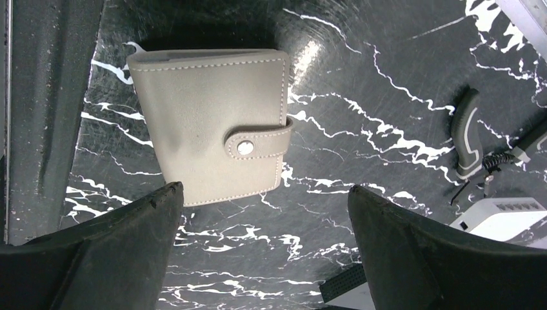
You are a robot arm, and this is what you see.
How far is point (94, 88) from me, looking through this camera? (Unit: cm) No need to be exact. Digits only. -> 14
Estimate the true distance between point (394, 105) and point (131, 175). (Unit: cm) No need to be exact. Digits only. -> 19
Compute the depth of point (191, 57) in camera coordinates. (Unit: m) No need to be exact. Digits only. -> 0.13
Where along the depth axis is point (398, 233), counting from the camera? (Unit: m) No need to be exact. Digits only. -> 0.09
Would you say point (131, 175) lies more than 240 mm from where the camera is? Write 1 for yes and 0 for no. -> 0
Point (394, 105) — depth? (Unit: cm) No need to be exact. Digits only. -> 20
